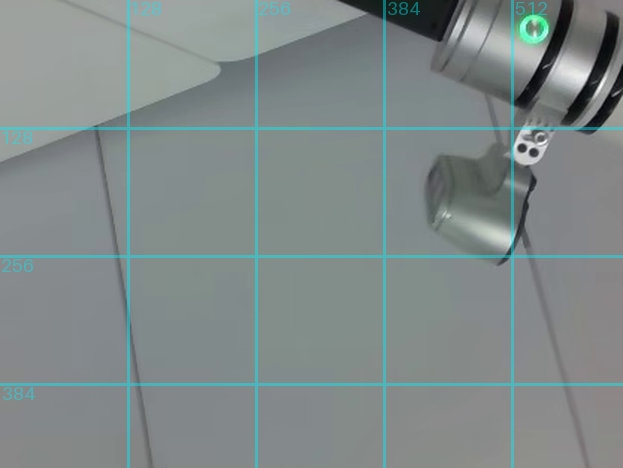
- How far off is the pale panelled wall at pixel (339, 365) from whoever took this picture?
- 83.7cm.
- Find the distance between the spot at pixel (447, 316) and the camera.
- 80.3cm.
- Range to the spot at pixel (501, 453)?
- 77.5cm.
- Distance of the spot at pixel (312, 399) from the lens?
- 84.3cm.
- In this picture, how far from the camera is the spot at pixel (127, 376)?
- 91.9cm.
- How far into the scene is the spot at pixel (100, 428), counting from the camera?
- 92.5cm.
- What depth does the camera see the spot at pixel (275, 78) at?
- 89.1cm.
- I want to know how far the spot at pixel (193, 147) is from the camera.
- 91.9cm.
